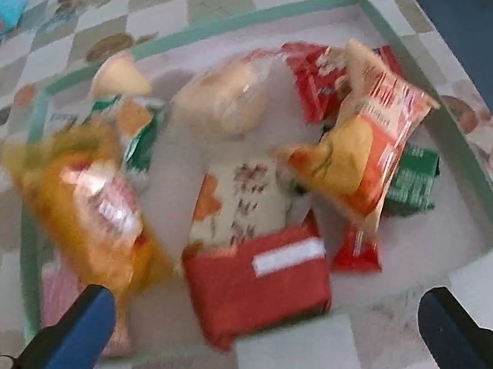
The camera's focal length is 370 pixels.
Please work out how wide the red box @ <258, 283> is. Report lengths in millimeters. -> Approx. 42 mm.
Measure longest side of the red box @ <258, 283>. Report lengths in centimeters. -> Approx. 6.6 cm.
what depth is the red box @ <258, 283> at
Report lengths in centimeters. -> Approx. 16.5 cm.
